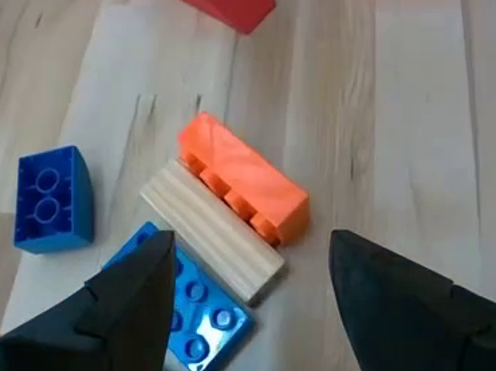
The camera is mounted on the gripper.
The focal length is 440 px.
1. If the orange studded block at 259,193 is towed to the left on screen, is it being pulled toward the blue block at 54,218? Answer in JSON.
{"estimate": "yes"}
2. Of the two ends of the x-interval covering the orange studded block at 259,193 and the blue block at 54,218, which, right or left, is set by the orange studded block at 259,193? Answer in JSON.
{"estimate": "right"}
